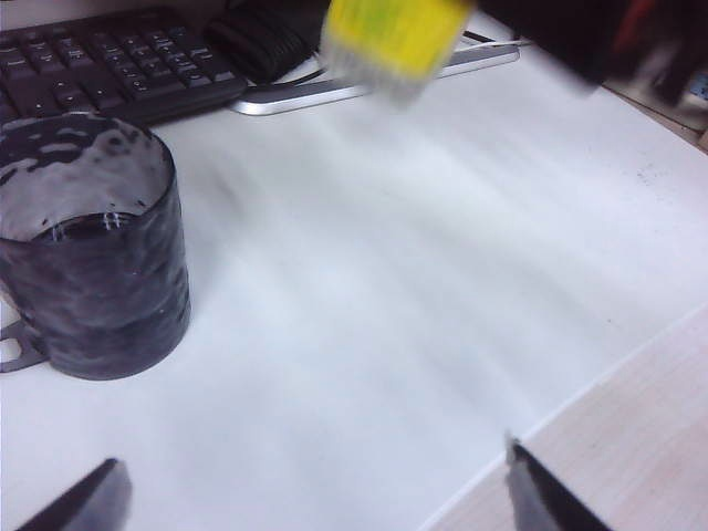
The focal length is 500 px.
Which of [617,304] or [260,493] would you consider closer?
[260,493]

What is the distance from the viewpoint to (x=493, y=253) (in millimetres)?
340

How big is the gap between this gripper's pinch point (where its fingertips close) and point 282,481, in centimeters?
14.3

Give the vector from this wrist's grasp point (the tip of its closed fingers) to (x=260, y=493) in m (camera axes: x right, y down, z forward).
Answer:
(-0.035, 0.060, 0.123)

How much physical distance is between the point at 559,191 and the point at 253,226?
0.783ft

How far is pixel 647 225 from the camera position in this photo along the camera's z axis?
0.39 meters

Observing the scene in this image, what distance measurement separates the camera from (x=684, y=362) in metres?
0.31

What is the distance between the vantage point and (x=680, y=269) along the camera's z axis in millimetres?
360

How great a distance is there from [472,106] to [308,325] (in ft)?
0.94

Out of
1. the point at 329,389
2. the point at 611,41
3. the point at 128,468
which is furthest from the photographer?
the point at 329,389

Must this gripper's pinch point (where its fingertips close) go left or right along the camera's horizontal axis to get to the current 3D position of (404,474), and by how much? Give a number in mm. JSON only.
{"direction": "right", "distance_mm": 28}

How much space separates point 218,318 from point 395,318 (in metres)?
0.10

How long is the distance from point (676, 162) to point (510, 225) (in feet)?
0.68

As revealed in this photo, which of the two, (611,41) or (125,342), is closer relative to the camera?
(611,41)

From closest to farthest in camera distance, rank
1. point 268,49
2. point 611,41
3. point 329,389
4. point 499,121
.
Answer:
point 611,41
point 329,389
point 268,49
point 499,121

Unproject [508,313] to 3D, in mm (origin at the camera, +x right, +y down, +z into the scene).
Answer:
(89, 29, 308)

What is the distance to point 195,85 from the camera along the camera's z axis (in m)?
0.36

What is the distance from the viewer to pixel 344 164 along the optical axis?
0.38m

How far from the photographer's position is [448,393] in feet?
0.87

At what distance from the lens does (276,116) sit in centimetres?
40.3

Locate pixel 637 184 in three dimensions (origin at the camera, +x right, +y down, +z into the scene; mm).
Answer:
(228, -69, 421)

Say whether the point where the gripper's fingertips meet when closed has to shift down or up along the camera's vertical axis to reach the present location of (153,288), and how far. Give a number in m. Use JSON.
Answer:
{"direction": "up", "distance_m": 0.029}

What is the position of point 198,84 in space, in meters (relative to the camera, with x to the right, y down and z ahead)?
(-0.119, -0.131, 0.364)

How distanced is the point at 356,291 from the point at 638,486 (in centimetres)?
17.6

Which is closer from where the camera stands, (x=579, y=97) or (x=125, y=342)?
(x=125, y=342)

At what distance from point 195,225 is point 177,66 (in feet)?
0.45

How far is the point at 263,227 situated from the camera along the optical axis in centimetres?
32.1
